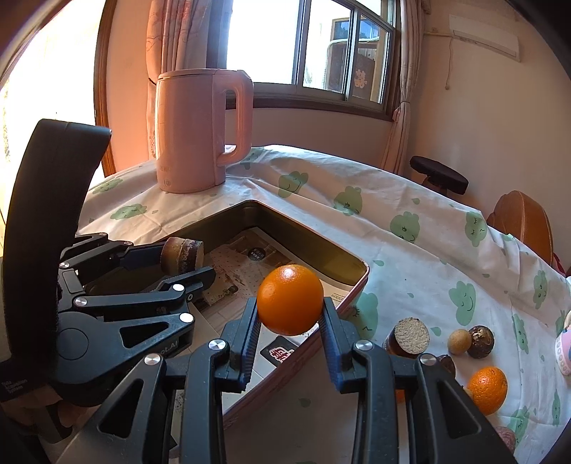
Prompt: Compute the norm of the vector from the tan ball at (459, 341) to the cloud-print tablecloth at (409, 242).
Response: 16.2 centimetres

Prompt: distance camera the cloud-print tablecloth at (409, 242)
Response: 27.3 centimetres

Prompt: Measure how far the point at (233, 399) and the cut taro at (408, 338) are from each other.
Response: 13.3 centimetres

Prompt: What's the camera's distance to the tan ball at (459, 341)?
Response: 14.0 centimetres

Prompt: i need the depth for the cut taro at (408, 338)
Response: 13.6 centimetres

